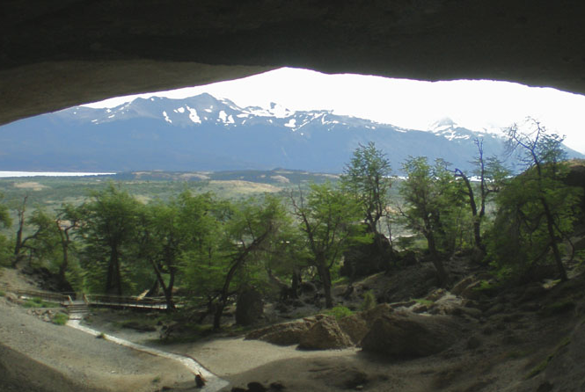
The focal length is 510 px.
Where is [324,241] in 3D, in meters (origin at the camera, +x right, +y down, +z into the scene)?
(2.43, 3.43, 37.82)

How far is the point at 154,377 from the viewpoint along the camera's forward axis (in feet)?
68.2

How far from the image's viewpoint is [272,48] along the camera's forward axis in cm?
833

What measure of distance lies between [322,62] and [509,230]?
1867 centimetres

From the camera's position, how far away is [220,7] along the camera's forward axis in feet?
24.4

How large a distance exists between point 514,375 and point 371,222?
34848 mm

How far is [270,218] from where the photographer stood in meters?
36.2

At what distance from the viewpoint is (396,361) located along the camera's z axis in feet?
60.2

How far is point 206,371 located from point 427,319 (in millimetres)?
9683

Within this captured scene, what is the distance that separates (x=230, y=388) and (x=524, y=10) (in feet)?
48.9

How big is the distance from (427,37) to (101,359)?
22744 millimetres

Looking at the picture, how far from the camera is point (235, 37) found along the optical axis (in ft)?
26.7

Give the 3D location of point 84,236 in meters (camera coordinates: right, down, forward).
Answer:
(-20.95, 4.26, 53.69)

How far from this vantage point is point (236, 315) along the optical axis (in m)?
34.8

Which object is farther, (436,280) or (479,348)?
(436,280)

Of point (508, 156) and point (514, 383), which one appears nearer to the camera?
point (514, 383)

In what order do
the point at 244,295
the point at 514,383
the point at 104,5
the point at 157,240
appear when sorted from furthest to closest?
the point at 157,240, the point at 244,295, the point at 514,383, the point at 104,5

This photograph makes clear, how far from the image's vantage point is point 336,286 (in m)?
47.3

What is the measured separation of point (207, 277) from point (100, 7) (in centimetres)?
2912

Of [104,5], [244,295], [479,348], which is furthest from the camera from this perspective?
[244,295]

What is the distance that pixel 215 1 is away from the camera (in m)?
7.29

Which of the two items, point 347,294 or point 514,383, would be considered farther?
point 347,294

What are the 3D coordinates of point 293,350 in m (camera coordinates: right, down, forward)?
(0.06, 7.15, 23.13)
